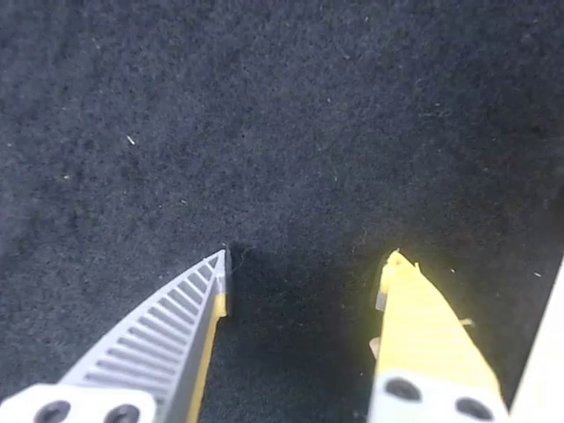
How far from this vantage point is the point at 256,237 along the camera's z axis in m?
0.128

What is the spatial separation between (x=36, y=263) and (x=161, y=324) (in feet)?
0.199

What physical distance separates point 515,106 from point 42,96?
0.145 meters

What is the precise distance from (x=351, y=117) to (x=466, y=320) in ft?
0.252

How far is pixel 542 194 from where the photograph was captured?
0.128 meters

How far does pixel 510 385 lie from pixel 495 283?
3.7cm

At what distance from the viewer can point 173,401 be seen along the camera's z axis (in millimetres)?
75

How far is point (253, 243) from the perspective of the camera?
0.419 feet

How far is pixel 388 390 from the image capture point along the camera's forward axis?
7.4 cm

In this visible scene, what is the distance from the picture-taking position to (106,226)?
126 mm

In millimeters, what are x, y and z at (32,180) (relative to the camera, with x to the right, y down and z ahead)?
(-77, -9, 123)

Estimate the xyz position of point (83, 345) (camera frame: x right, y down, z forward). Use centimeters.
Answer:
(-6.5, 4.4, 13.0)

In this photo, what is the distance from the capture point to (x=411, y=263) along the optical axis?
130mm

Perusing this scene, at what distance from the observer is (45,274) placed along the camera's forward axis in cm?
12.7

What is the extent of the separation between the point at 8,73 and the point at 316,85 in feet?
0.303

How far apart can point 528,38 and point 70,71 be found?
0.140m

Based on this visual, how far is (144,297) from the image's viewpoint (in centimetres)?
12.9

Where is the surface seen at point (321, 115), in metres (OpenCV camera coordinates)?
(0.012, -0.029, 0.123)
